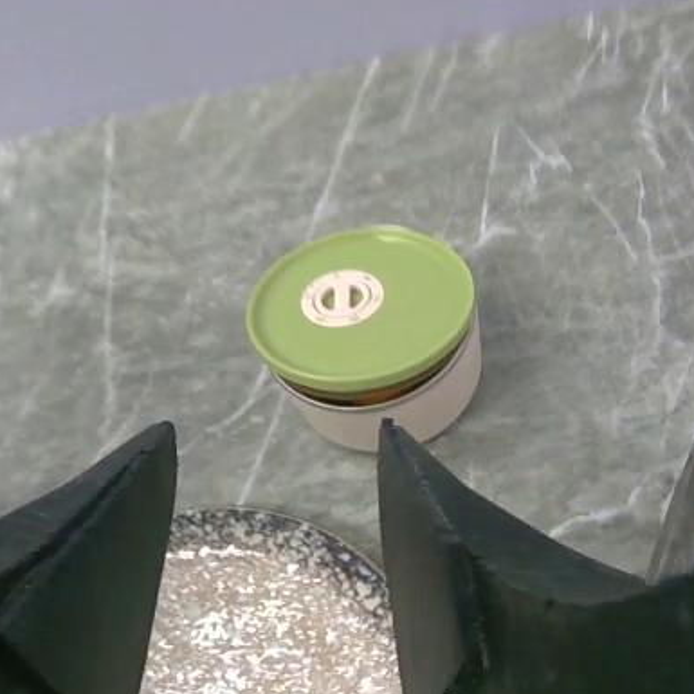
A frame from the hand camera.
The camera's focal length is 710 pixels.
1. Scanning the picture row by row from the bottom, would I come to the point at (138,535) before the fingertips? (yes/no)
Yes.
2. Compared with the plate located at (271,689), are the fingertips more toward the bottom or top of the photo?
The fingertips are nearer the top of the photo than the plate located at (271,689).
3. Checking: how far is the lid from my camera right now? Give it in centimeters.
The depth is 36 centimeters.
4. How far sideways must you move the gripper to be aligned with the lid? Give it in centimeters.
Looks like 3 centimeters right.
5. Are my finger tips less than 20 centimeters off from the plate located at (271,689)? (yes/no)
No
